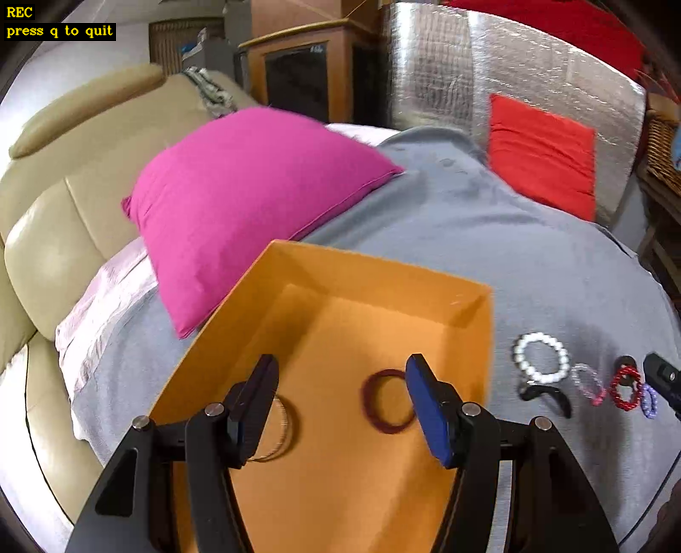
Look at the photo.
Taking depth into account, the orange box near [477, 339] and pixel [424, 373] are 10.6 cm apart.
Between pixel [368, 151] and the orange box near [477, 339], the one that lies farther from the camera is pixel [368, 151].
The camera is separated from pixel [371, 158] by 37.2 cm.
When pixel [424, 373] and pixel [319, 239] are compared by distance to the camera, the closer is pixel [424, 373].
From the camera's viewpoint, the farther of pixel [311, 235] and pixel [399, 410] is pixel [311, 235].
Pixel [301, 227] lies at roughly 29.9 cm from the camera.
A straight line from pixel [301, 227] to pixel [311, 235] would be 2.3 cm long.
